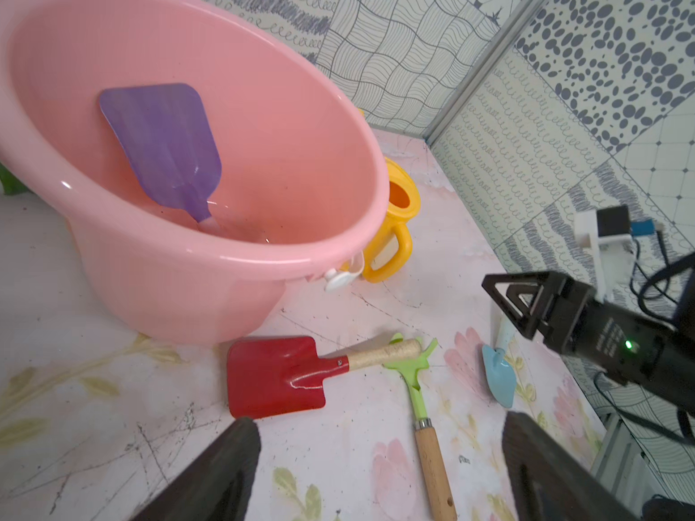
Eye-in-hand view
If an object sitting exactly at the photo's centre swapped places with the bucket at <203, 43>, which way would that object move, right or left?
Answer:
Left.
Would you be wrong to say the bucket at <203, 43> is in neither the centre nor the right of the picture?
Answer:
No.
